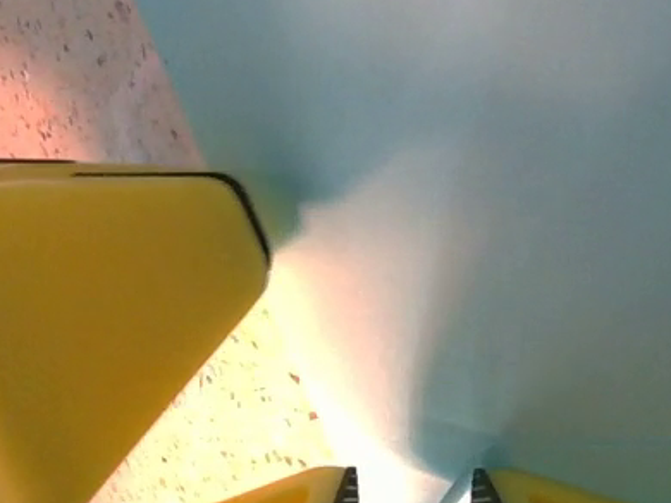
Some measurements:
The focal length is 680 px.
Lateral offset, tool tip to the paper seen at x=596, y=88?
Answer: right by 1.7 centimeters
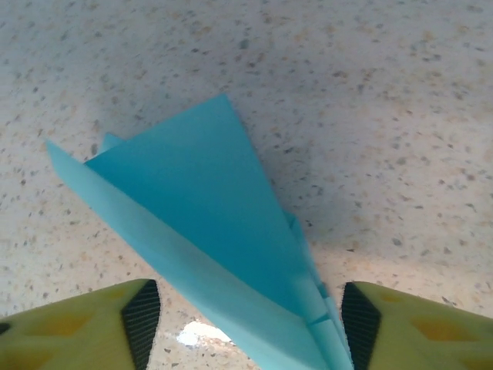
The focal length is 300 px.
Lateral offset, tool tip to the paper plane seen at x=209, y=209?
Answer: left by 1.8 centimeters
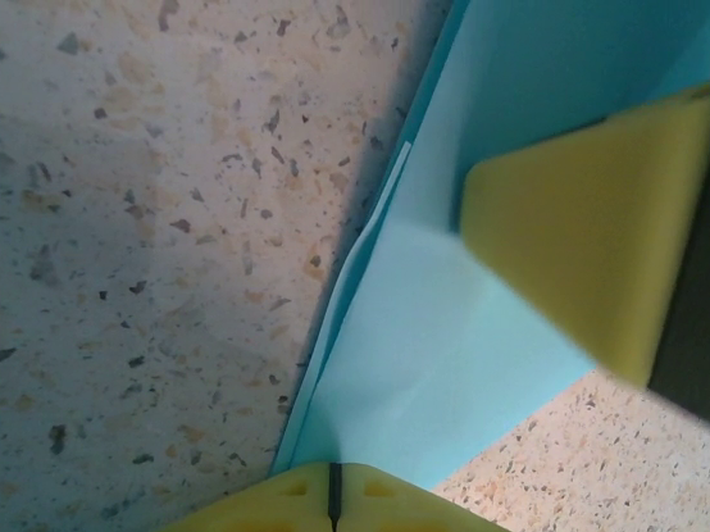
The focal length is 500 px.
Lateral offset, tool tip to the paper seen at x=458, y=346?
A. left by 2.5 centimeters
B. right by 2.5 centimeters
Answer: B.
